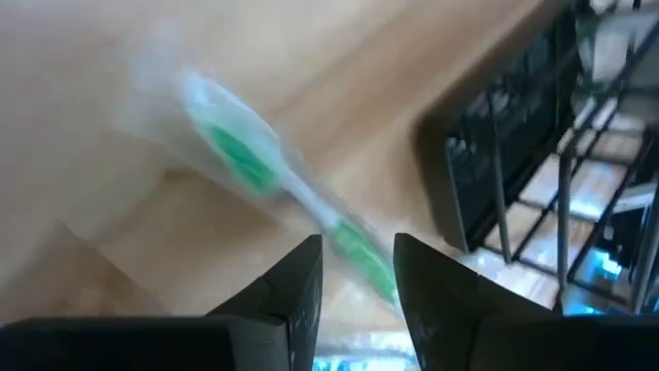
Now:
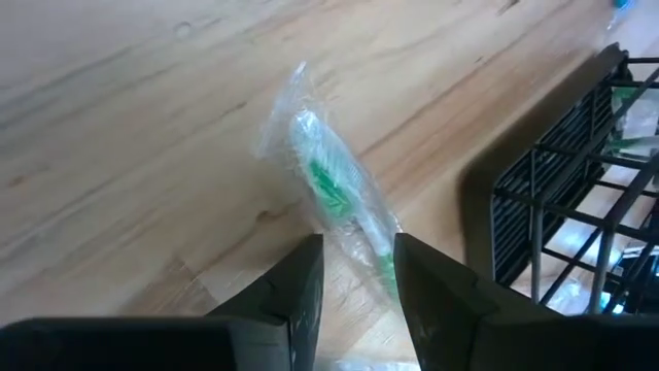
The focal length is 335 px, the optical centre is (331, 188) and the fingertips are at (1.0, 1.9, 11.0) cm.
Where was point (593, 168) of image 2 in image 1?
[564, 115]
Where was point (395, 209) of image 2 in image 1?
[338, 166]
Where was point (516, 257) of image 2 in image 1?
[488, 212]
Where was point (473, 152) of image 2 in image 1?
[426, 97]
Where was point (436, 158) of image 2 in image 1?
[379, 105]
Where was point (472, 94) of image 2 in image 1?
[412, 30]
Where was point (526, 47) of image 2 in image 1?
out of view
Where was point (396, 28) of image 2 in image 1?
out of view
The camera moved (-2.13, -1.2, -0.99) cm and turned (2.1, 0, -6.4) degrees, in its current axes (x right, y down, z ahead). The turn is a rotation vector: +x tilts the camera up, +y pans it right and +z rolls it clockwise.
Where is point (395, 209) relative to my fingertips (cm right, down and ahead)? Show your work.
Same point in image 1: (338, 166)
Lens distortion: small
With the camera's turn undone = (338, 166) rotated by (-2.1, 0, 6.4) degrees = (340, 179)
Shift in x = 340 - 395 = -55 px
Pixels from centre = 340 - 331 = 9 px
Depth = (focal length × move right - pixels from centre × move ahead) / shift = (335 × (-2.13) - 9 × (-0.99)) / (-55) = (-713.55 - (-8.91)) / (-55) = -704.64 / (-55) = 12.8 cm
Right of the camera = (x - centre x) × depth / focal length = (395 - 331) × 12.8 / 335 = 2.4 cm
Down from the camera = (y - centre y) × depth / focal length = (209 - 188) × 12.8 / 335 = 0.8 cm
Offset = (right, down, depth) - fingertips = (2.4, 0.8, 12.8) - (1.0, 1.9, 11.0) = (1.4, -1.1, 1.8) cm
If I closed now, would that point be between the fingertips? no
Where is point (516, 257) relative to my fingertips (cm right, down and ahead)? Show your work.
Same point in image 1: (488, 212)
Lens distortion: small
With the camera's turn undone = (488, 212) rotated by (-2.1, 0, 6.4) degrees = (484, 242)
Shift in x = 484 - 516 = -32 px
Pixels from centre = 484 - 331 = 153 px
Depth = (focal length × move right - pixels from centre × move ahead) / shift = (335 × (-2.13) - 153 × (-0.99)) / (-32) = (-713.55 - (-151.47)) / (-32) = -562.08 / (-32) = 17.6 cm
Right of the camera = (x - centre x) × depth / focal length = (516 - 331) × 17.6 / 335 = 9.7 cm
Down from the camera = (y - centre y) × depth / focal length = (257 - 188) × 17.6 / 335 = 3.6 cm
Offset = (right, down, depth) - fingertips = (9.7, 3.6, 17.6) - (1.0, 1.9, 11.0) = (8.7, 1.7, 6.6) cm
If I closed now, would that point be between the fingertips? no
